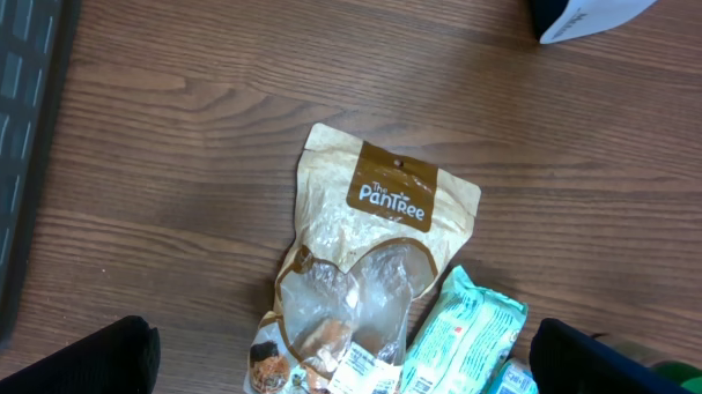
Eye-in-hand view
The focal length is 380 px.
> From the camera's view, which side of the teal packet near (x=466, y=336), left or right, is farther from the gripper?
Right.
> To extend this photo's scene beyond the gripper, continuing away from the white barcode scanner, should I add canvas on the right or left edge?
Left.
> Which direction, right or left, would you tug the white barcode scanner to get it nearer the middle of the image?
Left.
